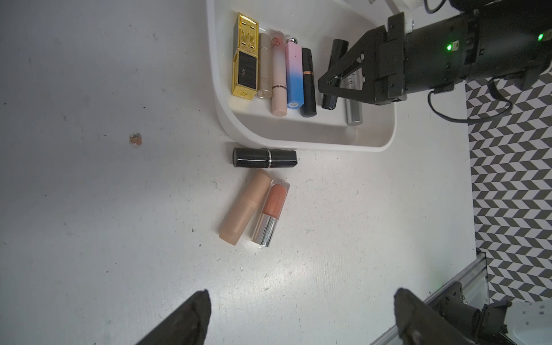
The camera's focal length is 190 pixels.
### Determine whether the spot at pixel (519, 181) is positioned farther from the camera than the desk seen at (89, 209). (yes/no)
Yes.

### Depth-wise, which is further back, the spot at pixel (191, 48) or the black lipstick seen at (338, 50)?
The black lipstick seen at (338, 50).

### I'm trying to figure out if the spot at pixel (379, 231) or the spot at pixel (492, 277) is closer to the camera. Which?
The spot at pixel (379, 231).

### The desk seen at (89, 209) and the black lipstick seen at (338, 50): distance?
Around 31.0 centimeters.

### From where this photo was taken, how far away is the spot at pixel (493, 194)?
Around 58.2 centimeters.

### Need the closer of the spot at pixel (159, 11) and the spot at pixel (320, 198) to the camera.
The spot at pixel (159, 11).

